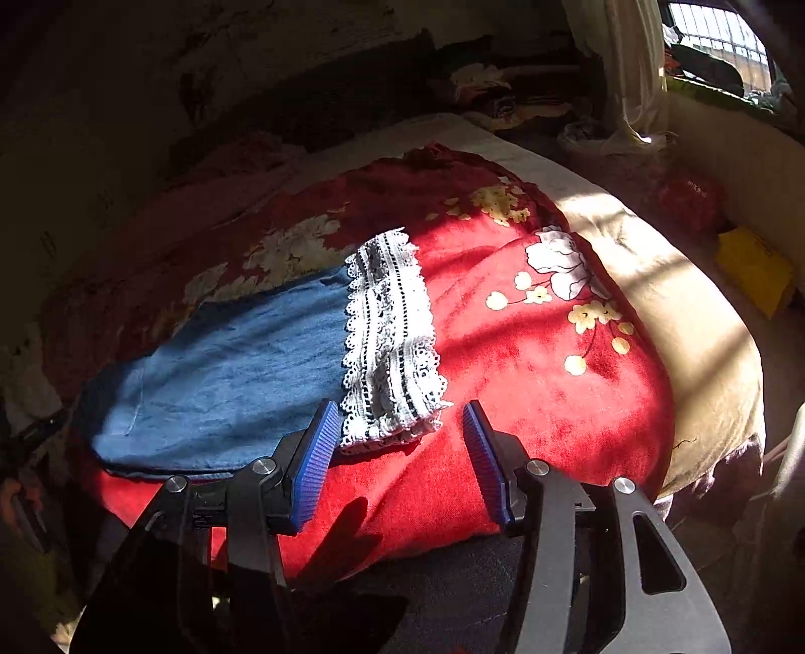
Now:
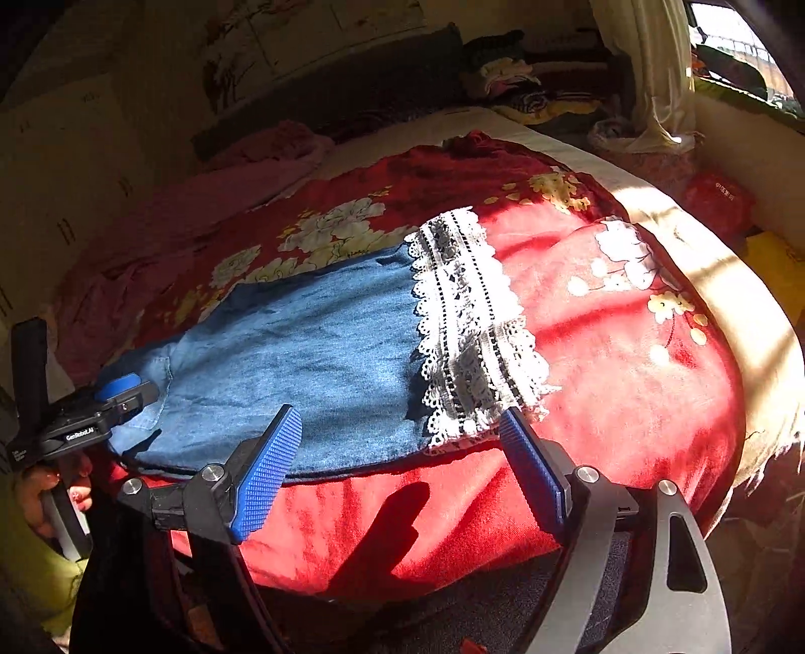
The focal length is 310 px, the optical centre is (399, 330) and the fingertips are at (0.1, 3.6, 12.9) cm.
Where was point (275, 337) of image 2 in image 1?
[233, 352]
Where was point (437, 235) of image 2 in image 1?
[371, 257]
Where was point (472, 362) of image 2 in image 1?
[383, 376]
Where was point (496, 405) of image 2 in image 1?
[395, 415]
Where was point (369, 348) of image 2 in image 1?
[306, 361]
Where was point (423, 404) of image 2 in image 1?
[341, 408]
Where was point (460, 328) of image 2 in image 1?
[378, 343]
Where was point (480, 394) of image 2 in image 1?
[386, 404]
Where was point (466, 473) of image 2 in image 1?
[375, 471]
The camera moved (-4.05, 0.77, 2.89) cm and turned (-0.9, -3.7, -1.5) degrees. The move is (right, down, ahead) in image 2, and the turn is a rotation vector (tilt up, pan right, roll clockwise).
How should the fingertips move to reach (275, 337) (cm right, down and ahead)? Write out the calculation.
Same point in image 1: (233, 352)
Lens distortion: too large to triangulate
Estimated depth ≈ 26.7 cm
Right of the camera ≈ -11.3 cm
Down from the camera ≈ 0.7 cm
Offset = (right, down, depth) - fingertips = (-11.3, 0.7, 26.7) - (0.1, 3.6, 12.9) = (-11.4, -2.9, 13.8) cm
Between the fingers? no
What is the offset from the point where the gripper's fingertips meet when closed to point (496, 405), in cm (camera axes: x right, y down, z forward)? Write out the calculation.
Same point in image 1: (395, 415)
Lens distortion: too large to triangulate
Estimated depth ≈ 13.6 cm
Right of the camera ≈ 4.5 cm
Down from the camera ≈ 3.5 cm
Offset = (right, down, depth) - fingertips = (4.5, 3.5, 13.6) - (0.1, 3.6, 12.9) = (4.4, -0.1, 0.7) cm
Between the fingers? maybe
